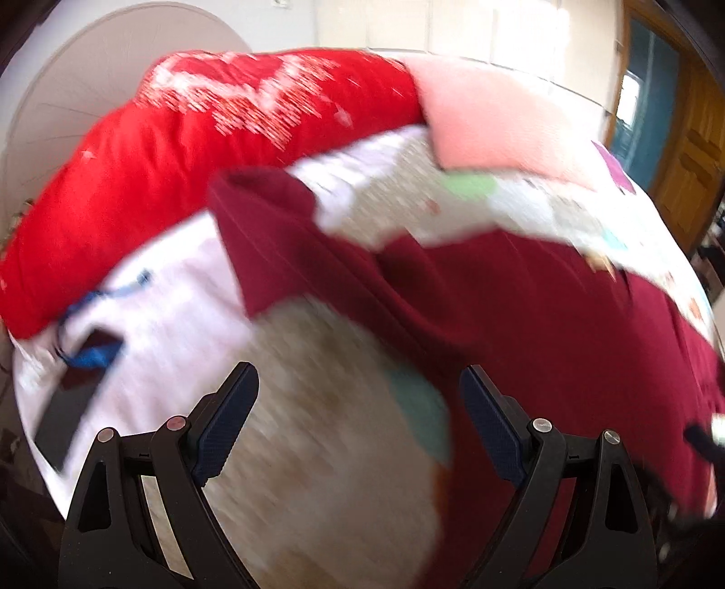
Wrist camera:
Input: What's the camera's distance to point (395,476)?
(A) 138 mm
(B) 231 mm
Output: (A)
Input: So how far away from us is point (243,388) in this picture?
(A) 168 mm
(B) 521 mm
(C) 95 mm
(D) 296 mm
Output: (C)
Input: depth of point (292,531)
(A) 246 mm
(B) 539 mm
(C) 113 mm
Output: (C)
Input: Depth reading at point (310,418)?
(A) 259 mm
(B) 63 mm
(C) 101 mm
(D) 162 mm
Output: (D)
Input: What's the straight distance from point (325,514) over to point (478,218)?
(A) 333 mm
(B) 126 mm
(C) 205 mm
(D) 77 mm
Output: (A)
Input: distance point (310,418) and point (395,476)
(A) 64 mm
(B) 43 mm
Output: (A)
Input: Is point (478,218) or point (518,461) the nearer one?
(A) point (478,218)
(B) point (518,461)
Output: (B)
